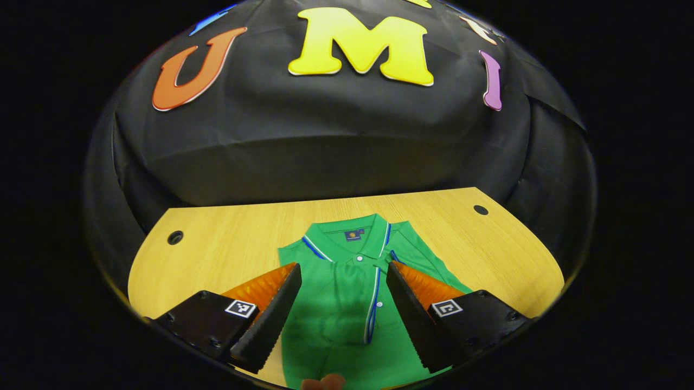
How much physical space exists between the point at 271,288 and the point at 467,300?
0.398 feet

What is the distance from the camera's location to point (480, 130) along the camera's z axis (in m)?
0.38

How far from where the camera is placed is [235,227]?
31.1 centimetres

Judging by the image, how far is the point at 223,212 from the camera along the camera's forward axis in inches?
13.84

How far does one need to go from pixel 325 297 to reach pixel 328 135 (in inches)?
12.87

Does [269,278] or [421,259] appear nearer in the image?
[269,278]

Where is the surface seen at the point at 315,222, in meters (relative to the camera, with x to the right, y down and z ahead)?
(-0.061, 0.057, 0.346)

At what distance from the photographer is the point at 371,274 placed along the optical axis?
0.743ft

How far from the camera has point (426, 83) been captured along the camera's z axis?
290mm

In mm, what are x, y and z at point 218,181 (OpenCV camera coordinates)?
(-310, -46, 339)

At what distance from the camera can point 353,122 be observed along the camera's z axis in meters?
0.33

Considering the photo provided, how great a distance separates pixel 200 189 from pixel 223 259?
0.24 m

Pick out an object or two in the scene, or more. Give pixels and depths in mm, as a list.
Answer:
- tabletop (227, 244): 269 mm
- shirt (347, 303): 180 mm

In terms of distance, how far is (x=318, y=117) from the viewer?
0.31m

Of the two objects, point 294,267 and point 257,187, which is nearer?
point 294,267

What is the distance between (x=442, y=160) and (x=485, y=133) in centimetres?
22.3

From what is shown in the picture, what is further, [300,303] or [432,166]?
[432,166]

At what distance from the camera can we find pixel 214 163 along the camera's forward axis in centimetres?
31.1
